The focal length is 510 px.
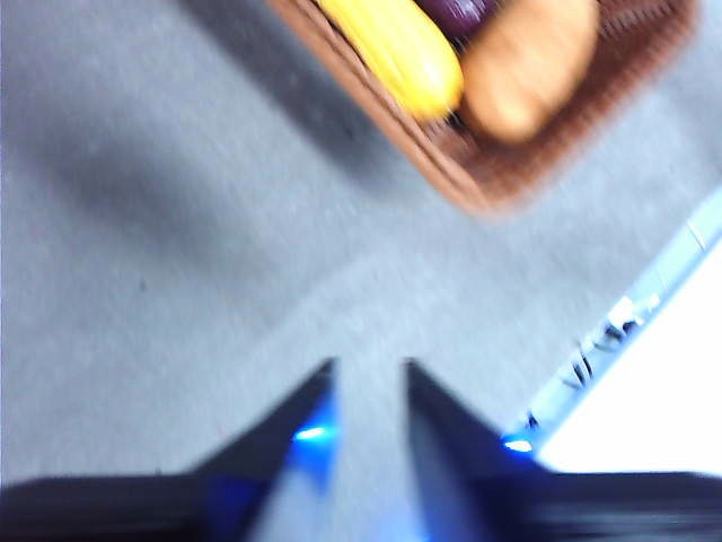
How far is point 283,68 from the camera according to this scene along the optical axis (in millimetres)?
413

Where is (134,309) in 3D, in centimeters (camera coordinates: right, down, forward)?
(-15.6, 2.5, 34.3)

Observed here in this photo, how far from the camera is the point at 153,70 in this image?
1.273 ft

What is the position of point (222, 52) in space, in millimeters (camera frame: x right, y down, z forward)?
(-115, -172, 405)

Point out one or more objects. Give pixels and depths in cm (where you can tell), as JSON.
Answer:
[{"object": "basket", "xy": [451, 182], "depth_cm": 31.3}, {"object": "dark purple eggplant", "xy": [463, 12]}, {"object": "potato", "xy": [530, 62], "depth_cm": 33.2}]

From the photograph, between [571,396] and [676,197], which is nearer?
[571,396]

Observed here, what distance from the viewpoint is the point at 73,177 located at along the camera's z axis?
35.5 centimetres

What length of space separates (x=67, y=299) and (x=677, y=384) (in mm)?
469

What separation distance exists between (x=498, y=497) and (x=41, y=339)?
13.54 inches

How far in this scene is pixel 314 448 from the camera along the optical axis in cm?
10.1

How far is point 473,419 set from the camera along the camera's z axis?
0.095 metres

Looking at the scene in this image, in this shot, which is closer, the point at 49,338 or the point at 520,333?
the point at 49,338

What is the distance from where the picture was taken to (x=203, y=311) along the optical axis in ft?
1.158

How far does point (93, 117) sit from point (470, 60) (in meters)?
0.269

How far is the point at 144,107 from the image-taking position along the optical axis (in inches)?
14.92

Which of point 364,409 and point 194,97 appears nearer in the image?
point 364,409

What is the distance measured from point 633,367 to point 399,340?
201 mm

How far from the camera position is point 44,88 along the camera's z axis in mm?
366
